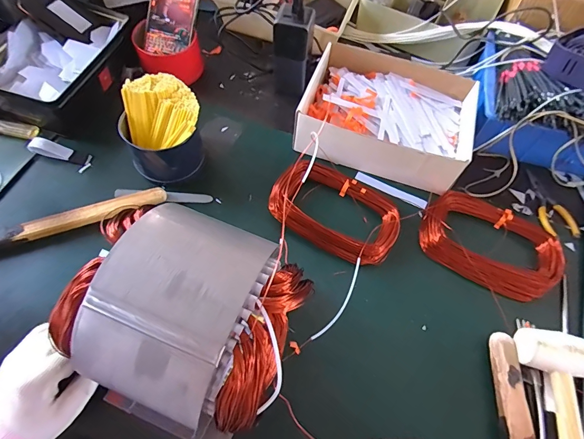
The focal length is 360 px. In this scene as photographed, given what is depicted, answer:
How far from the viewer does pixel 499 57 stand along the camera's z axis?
1.883ft

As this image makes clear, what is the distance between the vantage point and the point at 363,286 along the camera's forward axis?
0.460 m

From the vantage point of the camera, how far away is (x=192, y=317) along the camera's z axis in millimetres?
236

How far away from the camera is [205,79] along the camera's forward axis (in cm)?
63.4

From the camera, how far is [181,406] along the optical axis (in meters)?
0.242

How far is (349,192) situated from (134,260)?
338 mm

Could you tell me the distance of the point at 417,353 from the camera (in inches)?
17.47

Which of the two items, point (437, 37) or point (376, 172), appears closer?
point (376, 172)

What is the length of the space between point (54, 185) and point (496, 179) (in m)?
0.651

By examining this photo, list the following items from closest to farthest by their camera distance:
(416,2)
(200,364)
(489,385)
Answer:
(200,364)
(489,385)
(416,2)

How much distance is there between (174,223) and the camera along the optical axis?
279 millimetres

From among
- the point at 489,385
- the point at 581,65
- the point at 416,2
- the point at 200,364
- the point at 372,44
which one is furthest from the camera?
the point at 372,44

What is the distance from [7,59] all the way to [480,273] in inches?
28.83

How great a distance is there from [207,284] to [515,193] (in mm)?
514

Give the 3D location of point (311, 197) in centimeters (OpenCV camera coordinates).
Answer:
(2.8, -3.2, 52.7)

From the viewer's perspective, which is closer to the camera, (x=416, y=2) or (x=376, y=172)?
(x=376, y=172)

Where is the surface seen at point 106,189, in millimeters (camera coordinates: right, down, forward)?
(-270, -43, 530)

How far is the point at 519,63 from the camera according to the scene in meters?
0.541

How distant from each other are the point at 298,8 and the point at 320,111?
0.465 feet

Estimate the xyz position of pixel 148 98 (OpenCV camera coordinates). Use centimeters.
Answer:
(-18.6, -15.7, 47.1)

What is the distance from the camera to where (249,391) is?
248 millimetres

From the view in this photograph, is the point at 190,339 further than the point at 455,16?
No

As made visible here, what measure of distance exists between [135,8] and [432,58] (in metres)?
0.535
